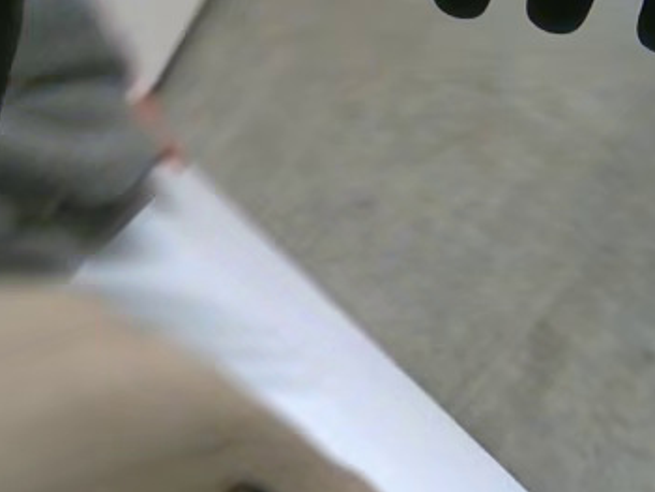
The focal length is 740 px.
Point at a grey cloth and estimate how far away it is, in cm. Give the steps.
Pixel: (62, 182)
Edge pixels: (43, 270), (103, 24)
Size in the image = sqrt((103 - 43)**2 + (270 - 24)**2) = 253 px
Physical size ~ 15.2 cm
Distance from the camera = focal length * physical size / size in the image = 740 * 15.2 / 253 = 44.5 cm
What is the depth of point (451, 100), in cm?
72.3
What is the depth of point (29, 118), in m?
0.411
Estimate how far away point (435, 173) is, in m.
0.723
